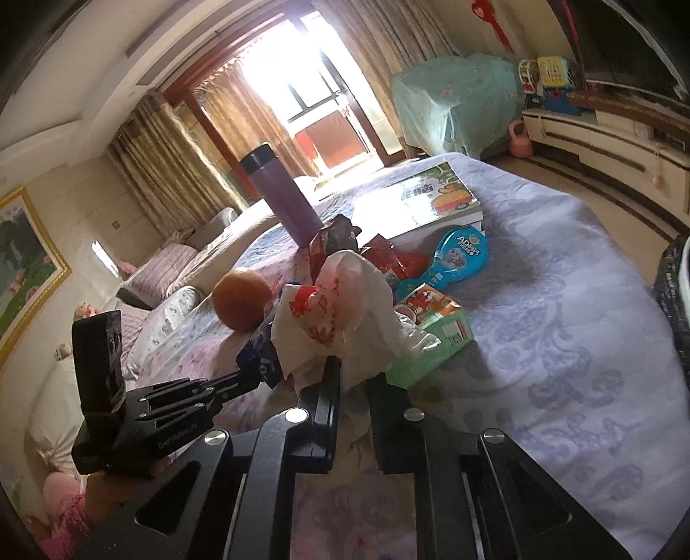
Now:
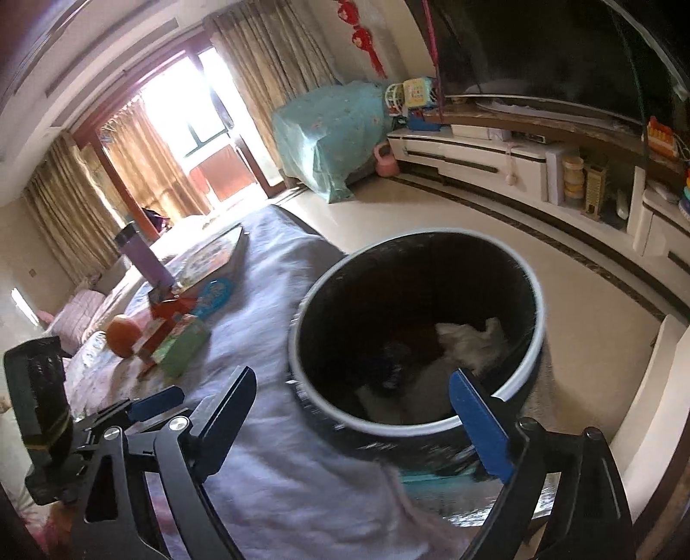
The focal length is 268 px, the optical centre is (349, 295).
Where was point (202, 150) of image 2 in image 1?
[308, 115]
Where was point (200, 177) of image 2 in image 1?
[306, 141]
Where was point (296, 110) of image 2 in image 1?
[419, 76]
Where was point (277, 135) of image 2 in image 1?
[397, 101]
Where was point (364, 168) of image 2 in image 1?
[498, 144]
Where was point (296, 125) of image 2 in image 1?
[422, 91]
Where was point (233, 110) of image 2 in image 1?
[346, 73]
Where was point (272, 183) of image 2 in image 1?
[390, 152]
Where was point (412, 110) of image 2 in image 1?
[549, 90]
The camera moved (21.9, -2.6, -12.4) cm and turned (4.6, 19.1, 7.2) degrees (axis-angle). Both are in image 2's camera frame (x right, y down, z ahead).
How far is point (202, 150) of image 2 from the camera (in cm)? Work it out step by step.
Same point in image 1: (308, 115)
Lens distortion: too large to triangulate
Depth by eye ≈ 250.4 cm
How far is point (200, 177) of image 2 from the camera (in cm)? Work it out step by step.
Same point in image 1: (306, 141)
Lens distortion: too large to triangulate
Depth by eye ≈ 263.1 cm
